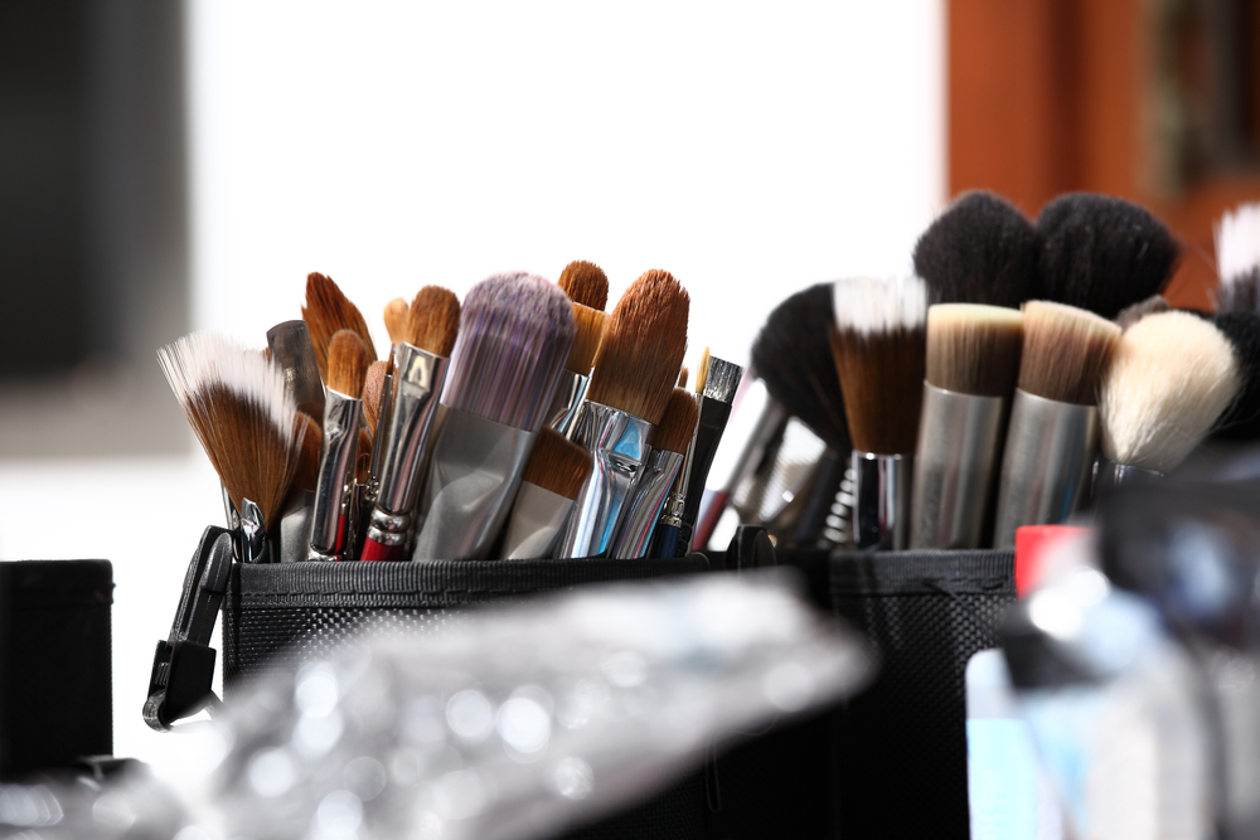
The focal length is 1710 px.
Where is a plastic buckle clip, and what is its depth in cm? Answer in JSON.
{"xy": [192, 636], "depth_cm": 37.0}
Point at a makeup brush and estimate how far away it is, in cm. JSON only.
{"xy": [626, 406], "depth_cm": 36.9}
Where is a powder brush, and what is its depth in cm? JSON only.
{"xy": [493, 409], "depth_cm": 35.7}
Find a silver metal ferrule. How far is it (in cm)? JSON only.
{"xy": [408, 440], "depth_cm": 36.5}
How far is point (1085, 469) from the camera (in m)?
0.407
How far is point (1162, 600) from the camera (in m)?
0.265
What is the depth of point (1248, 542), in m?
0.262
